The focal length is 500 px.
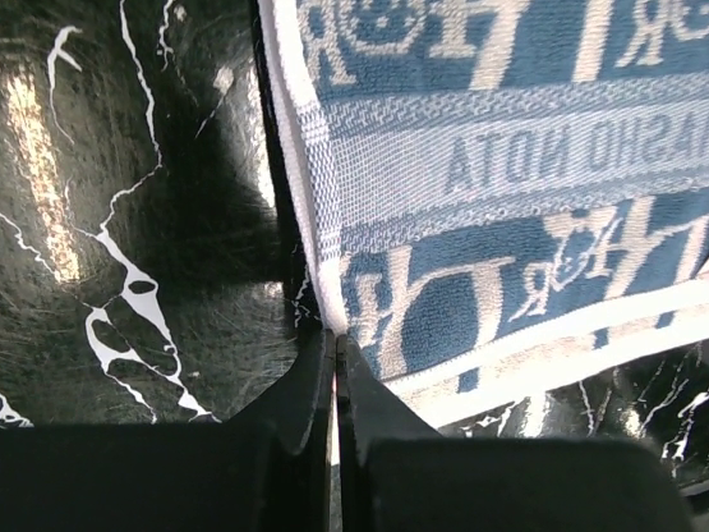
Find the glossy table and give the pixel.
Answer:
(28, 164)

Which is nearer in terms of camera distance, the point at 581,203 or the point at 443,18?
the point at 443,18

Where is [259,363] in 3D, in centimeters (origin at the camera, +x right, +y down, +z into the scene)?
(-3.4, 3.5, 17.7)

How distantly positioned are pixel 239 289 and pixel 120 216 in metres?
0.042

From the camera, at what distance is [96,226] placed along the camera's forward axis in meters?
0.139

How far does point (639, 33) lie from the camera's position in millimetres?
161

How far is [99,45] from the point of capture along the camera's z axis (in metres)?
0.122

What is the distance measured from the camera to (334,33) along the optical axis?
0.436ft

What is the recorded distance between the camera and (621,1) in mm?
155

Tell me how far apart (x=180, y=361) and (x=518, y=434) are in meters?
0.169

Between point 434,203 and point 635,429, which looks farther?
point 635,429

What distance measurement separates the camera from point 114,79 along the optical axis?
0.126m

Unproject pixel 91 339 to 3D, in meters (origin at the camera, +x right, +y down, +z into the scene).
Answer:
(-0.082, 0.023, 0.152)

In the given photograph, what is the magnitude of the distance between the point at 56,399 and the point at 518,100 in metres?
0.174

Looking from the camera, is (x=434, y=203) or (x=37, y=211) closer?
(x=37, y=211)

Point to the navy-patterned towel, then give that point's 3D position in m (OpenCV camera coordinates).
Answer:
(546, 140), at (0.062, -0.041, 0.163)

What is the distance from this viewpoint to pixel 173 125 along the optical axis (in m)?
0.135

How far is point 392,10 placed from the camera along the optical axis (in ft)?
0.445

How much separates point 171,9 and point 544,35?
10.5cm
